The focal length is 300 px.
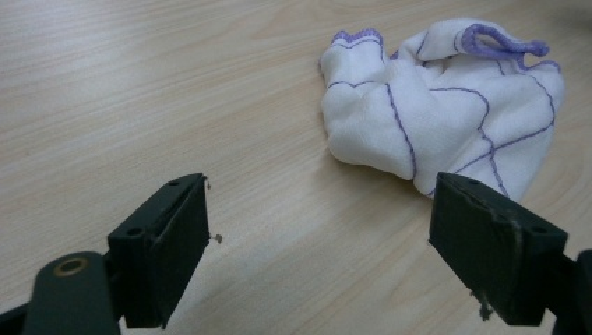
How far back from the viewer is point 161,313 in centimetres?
6.7

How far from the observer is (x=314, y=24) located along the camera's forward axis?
0.746ft

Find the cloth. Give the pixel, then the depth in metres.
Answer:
[447,105], 0.143 metres

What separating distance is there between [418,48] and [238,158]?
132mm

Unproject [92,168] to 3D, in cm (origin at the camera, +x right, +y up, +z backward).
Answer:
(-9.2, 0.0, -13.6)

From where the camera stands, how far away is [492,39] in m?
0.164

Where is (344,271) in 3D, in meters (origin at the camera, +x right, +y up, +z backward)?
(0.020, -0.044, -0.127)

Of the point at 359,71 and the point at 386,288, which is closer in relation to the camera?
the point at 386,288

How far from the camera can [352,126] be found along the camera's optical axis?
0.465 feet

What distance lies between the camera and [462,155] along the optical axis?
14.8 centimetres

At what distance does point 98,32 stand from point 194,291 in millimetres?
172

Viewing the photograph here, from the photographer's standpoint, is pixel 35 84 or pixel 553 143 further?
pixel 553 143

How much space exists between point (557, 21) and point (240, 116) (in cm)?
32.6

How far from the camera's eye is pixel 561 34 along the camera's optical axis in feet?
0.905

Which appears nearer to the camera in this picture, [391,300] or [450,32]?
[391,300]

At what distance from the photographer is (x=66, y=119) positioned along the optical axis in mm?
149

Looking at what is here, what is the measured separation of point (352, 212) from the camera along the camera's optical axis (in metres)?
0.144

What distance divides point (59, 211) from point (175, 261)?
0.084 metres
